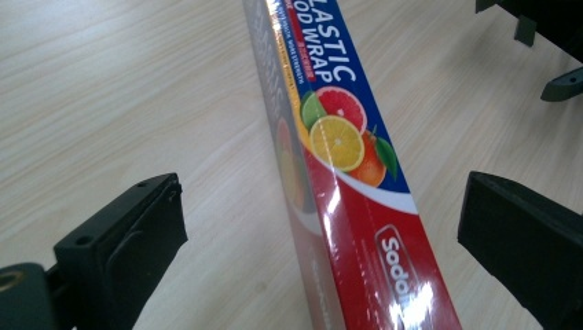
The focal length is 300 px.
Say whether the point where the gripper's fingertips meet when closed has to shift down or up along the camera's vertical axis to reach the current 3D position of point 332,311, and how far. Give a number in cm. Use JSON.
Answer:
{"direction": "down", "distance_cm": 5.7}

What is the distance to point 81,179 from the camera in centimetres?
17.2

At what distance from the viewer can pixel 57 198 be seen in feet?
0.541

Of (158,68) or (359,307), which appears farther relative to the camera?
(158,68)

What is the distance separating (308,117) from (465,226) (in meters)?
0.088

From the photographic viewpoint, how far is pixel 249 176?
0.193m

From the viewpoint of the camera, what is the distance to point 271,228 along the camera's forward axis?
18.2 cm

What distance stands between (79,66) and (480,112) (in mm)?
316

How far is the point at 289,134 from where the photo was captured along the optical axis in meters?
0.166

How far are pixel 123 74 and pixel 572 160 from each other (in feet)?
1.212

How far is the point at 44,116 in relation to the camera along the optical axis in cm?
18.2

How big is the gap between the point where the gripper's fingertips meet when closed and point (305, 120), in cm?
4.9

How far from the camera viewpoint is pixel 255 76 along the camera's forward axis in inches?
8.94

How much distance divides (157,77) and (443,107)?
228mm

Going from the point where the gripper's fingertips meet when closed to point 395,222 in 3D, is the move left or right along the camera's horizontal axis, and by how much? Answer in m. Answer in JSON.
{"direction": "right", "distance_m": 0.038}

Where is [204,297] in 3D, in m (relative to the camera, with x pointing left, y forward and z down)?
(0.047, 0.159, 0.071)

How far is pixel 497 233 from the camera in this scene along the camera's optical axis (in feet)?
0.259

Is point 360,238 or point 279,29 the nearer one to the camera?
point 360,238

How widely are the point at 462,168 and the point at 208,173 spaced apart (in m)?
0.190

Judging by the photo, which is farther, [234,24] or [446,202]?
[234,24]

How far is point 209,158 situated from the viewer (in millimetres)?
193

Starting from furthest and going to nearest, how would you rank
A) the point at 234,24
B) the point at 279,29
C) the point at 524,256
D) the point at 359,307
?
the point at 234,24 > the point at 279,29 > the point at 359,307 > the point at 524,256

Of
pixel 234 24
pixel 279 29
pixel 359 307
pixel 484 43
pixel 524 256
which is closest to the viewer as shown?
pixel 524 256

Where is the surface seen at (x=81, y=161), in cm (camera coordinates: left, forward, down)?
(12.5, 17.6, -0.2)

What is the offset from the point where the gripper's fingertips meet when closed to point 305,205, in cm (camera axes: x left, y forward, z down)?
(0.2, 3.7, 1.3)

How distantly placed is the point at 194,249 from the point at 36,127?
0.122 meters

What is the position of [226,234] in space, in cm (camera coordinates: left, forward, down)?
(3.8, 17.5, 4.1)
